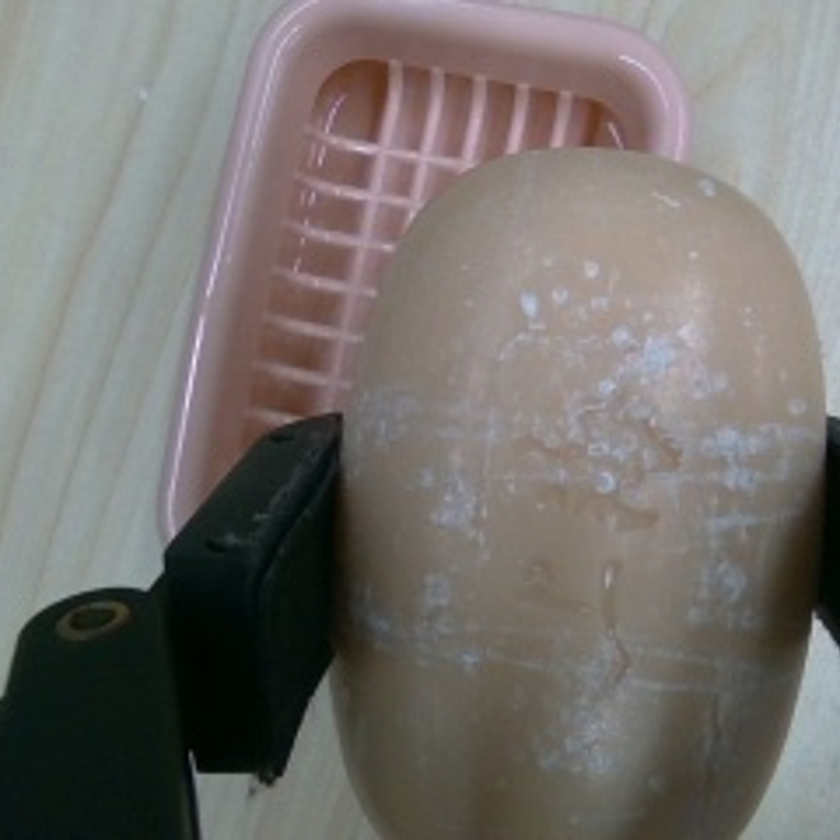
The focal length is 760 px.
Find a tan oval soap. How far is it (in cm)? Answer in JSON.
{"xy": [582, 505], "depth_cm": 7.2}
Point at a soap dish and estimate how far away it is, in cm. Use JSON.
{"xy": [404, 89], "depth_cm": 15.7}
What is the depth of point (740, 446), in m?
0.075
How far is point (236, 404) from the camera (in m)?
0.151
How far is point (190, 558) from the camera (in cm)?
6.4
